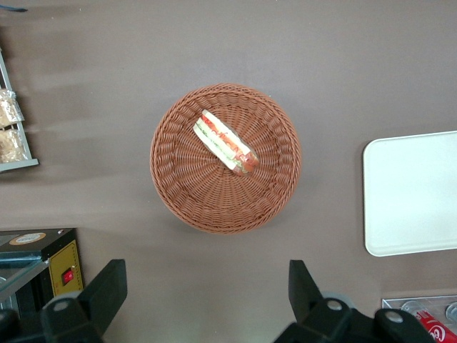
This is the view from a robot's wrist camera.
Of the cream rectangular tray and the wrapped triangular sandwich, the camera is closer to the wrapped triangular sandwich.
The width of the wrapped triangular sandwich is 51 mm.
